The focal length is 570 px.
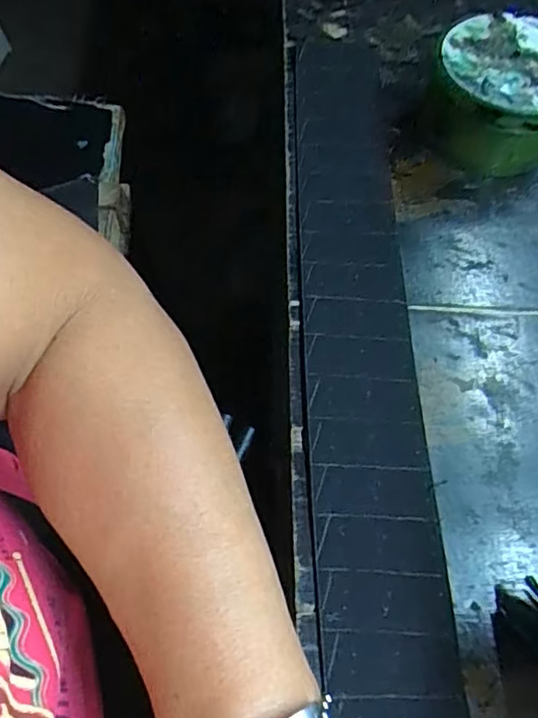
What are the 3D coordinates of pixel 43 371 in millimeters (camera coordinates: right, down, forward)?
(-81, 5, 202)

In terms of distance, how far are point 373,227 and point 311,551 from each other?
0.712 feet

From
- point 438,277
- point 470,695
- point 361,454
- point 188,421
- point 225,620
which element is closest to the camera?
point 225,620

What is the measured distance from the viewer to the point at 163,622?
17.6 cm

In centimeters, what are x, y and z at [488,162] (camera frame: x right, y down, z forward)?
(14.9, -13.2, 41.0)

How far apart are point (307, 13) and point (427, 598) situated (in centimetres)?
43.5

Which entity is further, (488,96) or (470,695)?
(488,96)

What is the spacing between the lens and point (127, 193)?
0.770 m

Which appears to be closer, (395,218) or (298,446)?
(298,446)

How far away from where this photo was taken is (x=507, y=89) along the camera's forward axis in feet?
1.244

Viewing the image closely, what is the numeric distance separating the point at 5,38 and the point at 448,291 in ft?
6.284

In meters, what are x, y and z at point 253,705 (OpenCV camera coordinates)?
(-0.005, 0.105, 0.163)

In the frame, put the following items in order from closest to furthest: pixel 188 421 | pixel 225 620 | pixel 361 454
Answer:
pixel 225 620
pixel 188 421
pixel 361 454

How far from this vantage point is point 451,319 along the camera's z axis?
356mm

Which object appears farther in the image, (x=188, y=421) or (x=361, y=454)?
(x=361, y=454)

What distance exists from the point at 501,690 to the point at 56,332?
25.1 cm

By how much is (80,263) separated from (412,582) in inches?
8.27

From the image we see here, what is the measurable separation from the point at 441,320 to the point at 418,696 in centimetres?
20.9

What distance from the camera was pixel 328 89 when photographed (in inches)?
17.59

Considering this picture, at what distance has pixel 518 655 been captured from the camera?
26.1 cm

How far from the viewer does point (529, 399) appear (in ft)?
1.093

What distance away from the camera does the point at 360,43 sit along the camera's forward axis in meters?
0.475

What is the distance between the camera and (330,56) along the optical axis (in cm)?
46.8
